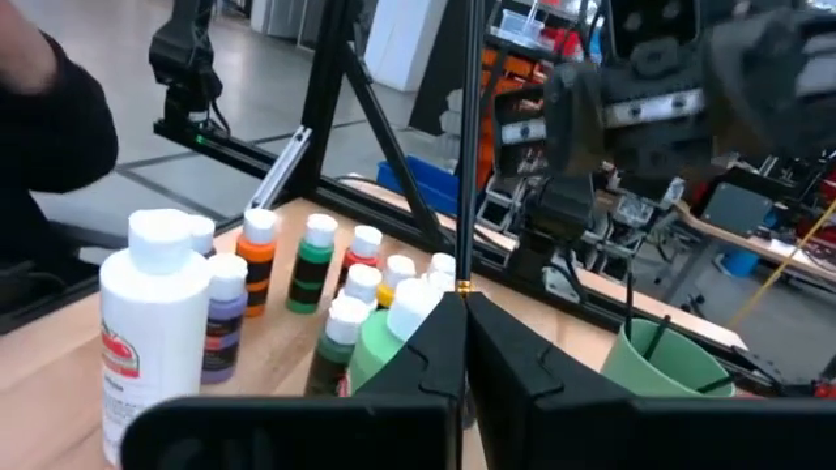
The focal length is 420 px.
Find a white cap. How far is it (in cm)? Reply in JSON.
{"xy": [259, 217], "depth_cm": 36.3}
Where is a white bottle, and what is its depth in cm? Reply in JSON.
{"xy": [154, 273], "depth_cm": 20.0}
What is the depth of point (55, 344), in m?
0.308
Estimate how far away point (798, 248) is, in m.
1.895
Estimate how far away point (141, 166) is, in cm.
232.9
